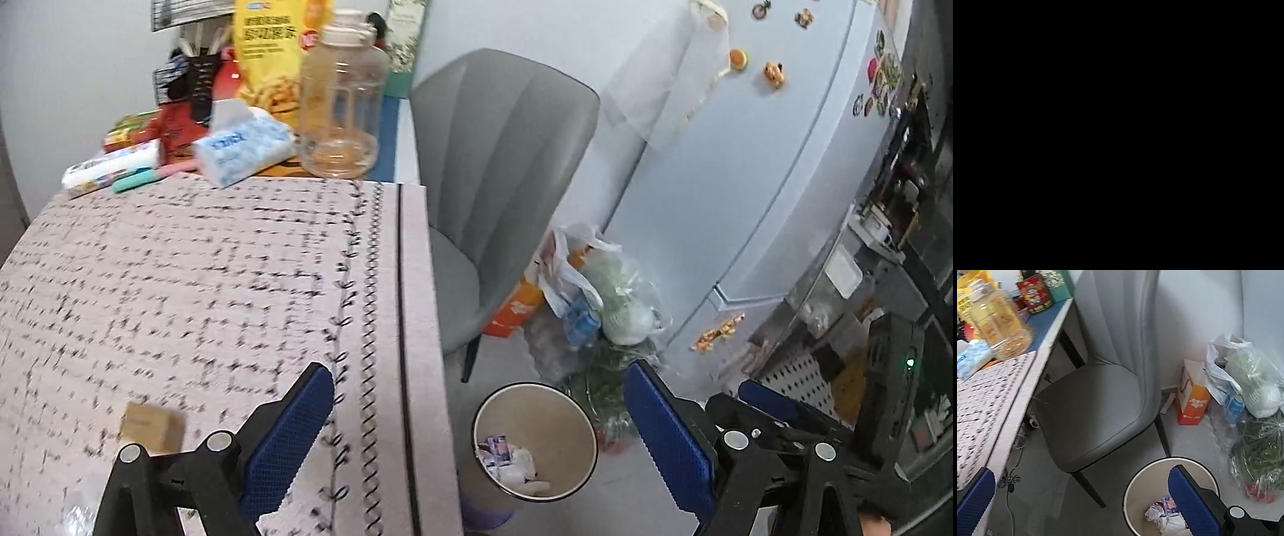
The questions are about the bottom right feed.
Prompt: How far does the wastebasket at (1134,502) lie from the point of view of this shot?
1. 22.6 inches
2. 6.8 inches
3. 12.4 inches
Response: 1.

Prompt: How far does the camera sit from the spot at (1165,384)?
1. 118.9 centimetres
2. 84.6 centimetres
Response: 1.

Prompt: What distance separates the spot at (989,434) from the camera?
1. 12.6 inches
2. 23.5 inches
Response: 1.

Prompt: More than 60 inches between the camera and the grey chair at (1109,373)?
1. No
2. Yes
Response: 1.

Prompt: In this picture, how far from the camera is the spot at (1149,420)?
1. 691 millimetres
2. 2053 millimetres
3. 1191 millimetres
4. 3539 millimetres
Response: 1.

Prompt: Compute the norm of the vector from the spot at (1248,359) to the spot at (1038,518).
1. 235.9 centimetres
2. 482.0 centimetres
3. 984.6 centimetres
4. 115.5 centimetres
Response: 4.

